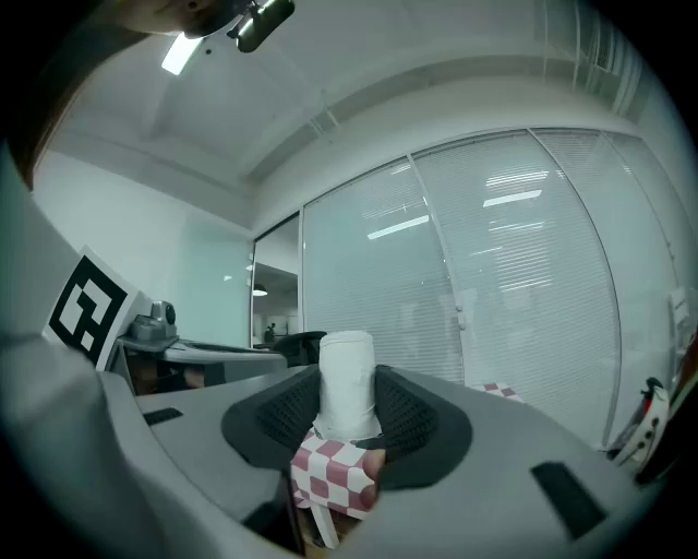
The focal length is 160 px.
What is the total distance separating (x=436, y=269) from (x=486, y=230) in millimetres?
389

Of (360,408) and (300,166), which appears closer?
(360,408)

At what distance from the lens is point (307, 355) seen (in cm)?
60.9

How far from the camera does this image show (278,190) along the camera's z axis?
197.3 centimetres

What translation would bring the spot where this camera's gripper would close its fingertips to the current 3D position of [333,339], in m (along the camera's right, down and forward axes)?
(-0.004, -0.014, -0.002)

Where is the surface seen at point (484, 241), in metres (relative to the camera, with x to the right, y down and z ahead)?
(0.773, -0.219, 0.772)

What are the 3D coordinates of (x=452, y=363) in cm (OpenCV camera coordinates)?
(54.3, 44.0, 73.5)

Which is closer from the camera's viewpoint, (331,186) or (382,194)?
(382,194)

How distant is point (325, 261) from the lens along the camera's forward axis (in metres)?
1.294

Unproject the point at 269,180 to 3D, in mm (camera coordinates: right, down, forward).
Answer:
(-1256, -1567, 2208)

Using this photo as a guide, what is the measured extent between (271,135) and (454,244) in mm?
2554

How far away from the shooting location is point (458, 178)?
0.914 meters

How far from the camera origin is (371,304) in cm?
103.5

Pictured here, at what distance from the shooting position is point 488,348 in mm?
658

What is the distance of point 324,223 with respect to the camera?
1.407 m

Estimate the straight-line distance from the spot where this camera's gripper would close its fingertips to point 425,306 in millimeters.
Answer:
888

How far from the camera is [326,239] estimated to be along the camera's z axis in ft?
4.416

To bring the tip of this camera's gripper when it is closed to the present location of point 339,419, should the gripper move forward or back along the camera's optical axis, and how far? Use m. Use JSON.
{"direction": "back", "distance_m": 0.019}

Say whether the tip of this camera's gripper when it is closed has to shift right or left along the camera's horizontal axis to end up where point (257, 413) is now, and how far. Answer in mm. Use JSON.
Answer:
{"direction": "left", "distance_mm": 29}

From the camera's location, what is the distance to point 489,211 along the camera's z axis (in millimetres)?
782

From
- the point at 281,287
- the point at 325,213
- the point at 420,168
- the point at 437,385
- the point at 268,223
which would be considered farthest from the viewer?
the point at 268,223

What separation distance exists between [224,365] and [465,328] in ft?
3.184

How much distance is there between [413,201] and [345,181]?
693 mm

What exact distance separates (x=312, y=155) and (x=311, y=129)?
19.35 inches

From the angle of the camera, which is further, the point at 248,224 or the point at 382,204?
the point at 248,224

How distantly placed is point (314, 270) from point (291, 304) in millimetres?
428

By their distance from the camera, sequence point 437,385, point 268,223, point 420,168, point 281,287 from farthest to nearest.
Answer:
point 268,223 → point 281,287 → point 420,168 → point 437,385
